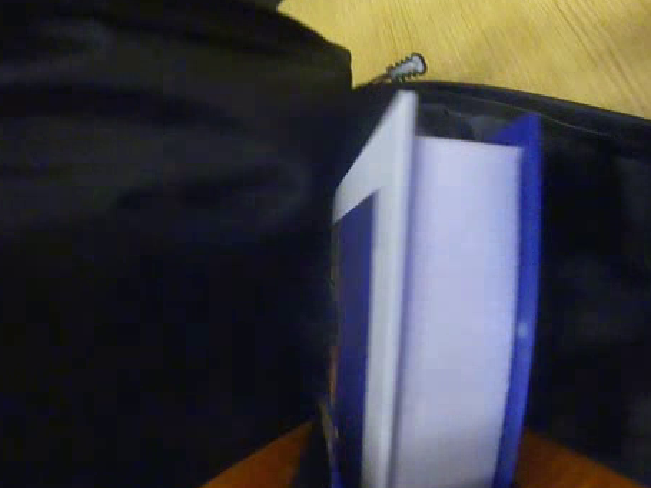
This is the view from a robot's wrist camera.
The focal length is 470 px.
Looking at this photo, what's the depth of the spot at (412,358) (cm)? 7.9
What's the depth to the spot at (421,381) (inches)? 3.1
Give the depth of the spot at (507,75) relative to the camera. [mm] 269
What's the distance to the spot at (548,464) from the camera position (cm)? 9.9
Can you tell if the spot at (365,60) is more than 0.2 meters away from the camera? Yes.
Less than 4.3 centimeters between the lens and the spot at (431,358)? No.
